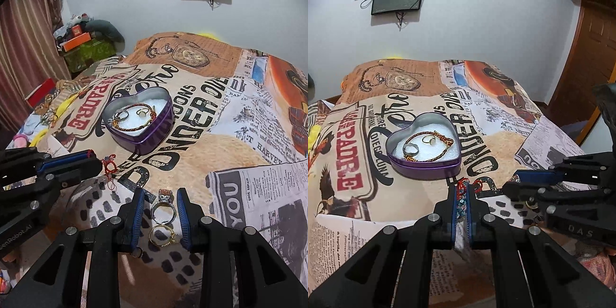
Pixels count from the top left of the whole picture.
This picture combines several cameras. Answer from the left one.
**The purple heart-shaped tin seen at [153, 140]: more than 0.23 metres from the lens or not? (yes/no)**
No

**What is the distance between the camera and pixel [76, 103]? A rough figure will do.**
About 28 centimetres

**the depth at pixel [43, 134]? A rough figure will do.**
About 53 centimetres

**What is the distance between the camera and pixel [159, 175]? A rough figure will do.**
About 14 centimetres

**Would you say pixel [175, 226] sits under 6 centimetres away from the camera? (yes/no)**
No

